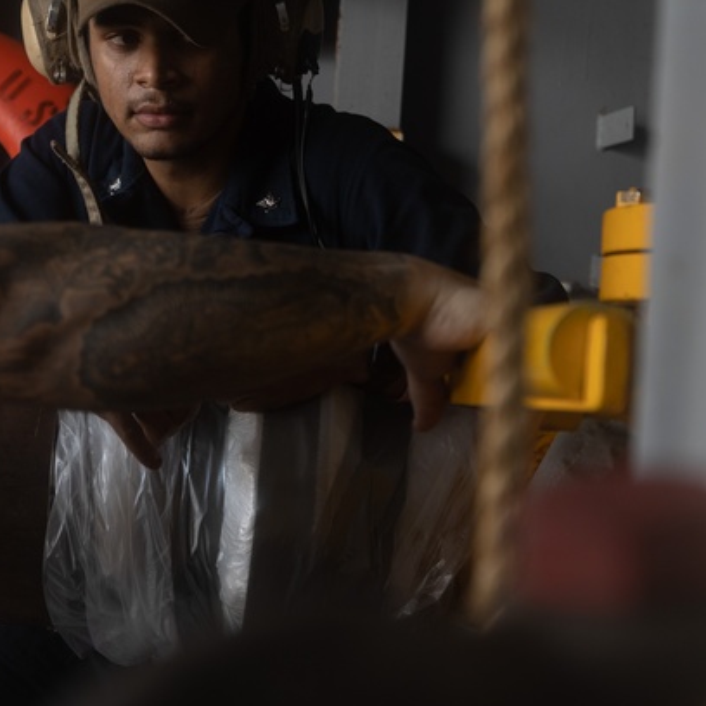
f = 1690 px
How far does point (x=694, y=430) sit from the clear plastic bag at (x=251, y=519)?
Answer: 25.2 inches
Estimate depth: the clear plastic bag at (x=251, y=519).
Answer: 47.3 inches
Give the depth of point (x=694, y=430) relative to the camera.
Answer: 24.1 inches
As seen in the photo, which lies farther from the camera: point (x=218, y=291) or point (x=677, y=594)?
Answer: point (x=218, y=291)
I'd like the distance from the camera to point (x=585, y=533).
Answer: 20.3 inches
